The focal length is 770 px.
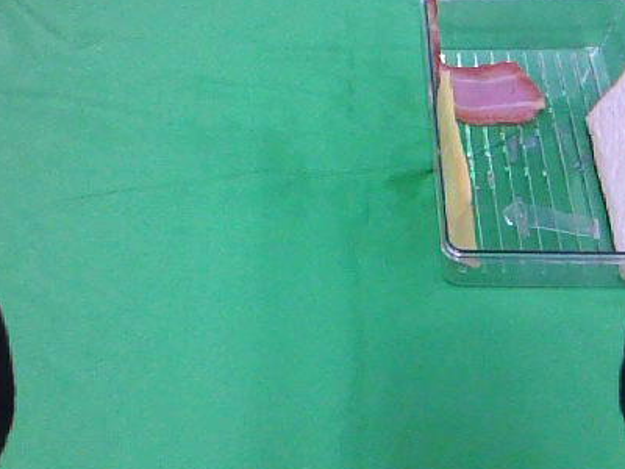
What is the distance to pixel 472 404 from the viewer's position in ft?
1.329

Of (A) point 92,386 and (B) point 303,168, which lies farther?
(B) point 303,168

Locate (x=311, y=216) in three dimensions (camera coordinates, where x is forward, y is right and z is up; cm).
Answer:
(45.6, 0.0, 1.1)

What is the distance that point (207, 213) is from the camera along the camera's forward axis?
45.9 cm

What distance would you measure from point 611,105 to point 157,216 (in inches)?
10.82

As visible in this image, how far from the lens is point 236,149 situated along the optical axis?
480 mm

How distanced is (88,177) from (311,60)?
165mm

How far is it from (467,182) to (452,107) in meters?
0.043

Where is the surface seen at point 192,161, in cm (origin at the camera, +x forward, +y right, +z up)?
(47.6, -7.4, 4.5)

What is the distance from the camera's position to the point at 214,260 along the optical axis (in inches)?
17.51

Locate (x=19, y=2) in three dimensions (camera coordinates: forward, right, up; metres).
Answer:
(0.544, -0.211, 0.167)

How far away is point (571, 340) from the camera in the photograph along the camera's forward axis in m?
0.419

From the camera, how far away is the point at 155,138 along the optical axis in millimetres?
485

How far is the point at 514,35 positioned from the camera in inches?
20.30

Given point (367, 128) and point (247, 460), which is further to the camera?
point (367, 128)

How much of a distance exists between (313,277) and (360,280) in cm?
2.6

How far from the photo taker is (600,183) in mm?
461

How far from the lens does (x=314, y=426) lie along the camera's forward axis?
1.319 ft

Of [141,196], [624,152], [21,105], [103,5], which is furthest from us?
[103,5]

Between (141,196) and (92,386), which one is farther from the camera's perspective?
(141,196)

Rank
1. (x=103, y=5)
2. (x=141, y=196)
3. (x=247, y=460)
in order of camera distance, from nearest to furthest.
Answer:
1. (x=247, y=460)
2. (x=141, y=196)
3. (x=103, y=5)

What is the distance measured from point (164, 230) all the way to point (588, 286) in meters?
0.241

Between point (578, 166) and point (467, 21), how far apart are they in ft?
0.406
